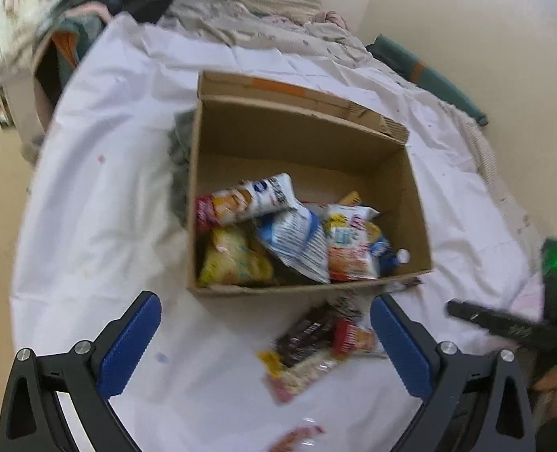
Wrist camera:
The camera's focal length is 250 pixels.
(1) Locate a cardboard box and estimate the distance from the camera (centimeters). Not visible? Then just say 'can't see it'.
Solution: [303, 287], 19.9 cm
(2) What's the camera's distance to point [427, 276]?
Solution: 36.0 cm
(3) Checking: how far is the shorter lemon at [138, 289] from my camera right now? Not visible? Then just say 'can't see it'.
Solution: can't see it
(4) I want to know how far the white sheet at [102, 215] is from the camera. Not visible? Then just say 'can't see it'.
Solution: 25.3 cm
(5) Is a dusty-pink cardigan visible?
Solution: no
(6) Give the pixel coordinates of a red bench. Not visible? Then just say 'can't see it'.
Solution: can't see it
